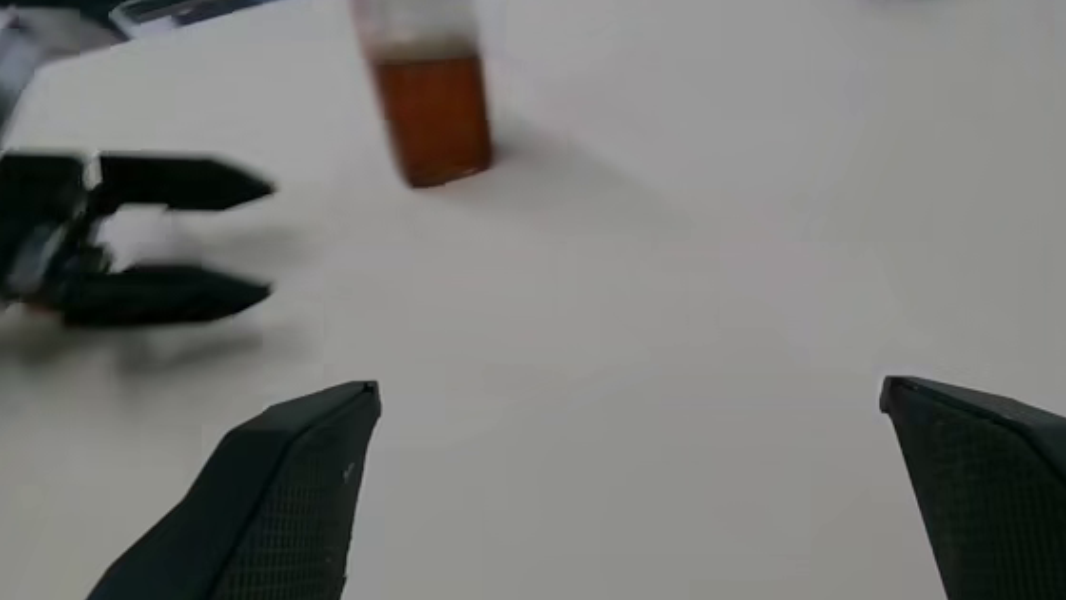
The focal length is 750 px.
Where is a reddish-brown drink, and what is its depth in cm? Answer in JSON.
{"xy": [433, 119], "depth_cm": 39.7}
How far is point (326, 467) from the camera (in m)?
0.081
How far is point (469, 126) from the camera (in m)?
0.407
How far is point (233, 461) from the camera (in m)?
0.072
